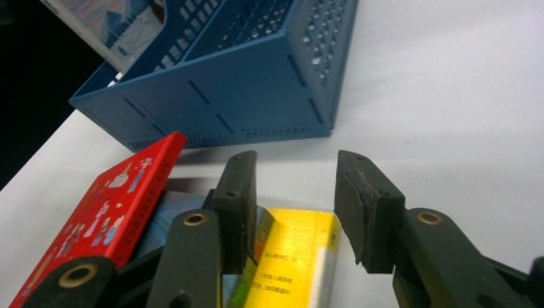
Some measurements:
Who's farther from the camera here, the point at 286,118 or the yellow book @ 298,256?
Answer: the point at 286,118
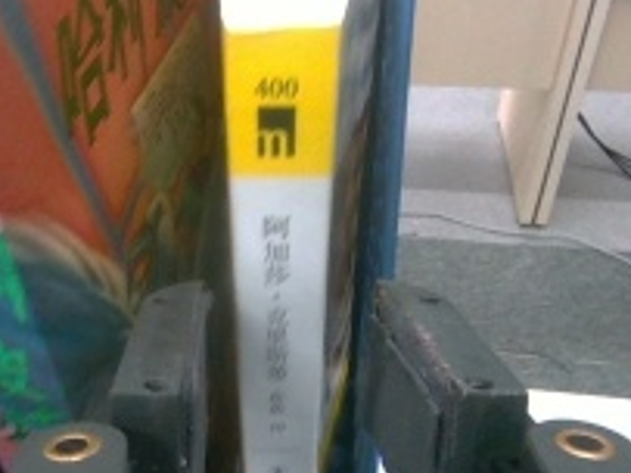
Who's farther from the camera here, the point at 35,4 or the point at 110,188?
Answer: the point at 110,188
